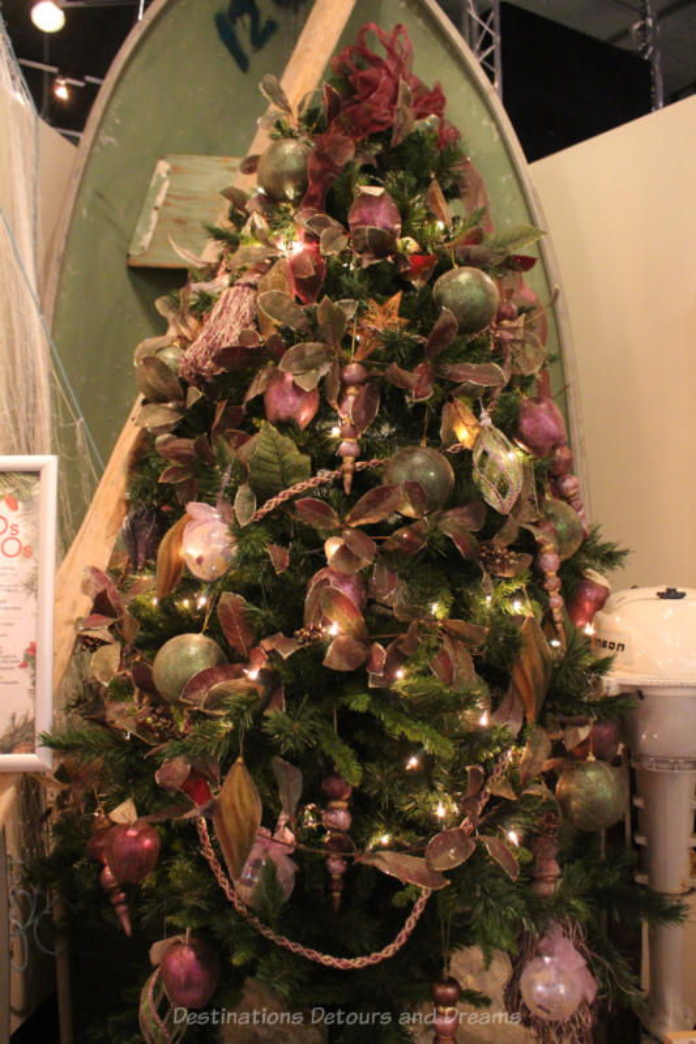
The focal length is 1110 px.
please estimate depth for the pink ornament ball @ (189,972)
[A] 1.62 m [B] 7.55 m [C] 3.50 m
[A] 1.62 m
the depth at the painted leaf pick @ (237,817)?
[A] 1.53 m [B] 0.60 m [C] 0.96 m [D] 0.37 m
[A] 1.53 m
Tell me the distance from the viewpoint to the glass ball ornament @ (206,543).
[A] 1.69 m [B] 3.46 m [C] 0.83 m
[A] 1.69 m
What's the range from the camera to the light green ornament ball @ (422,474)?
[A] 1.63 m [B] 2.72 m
[A] 1.63 m
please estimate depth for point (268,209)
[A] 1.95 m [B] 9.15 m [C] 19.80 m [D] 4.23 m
[A] 1.95 m
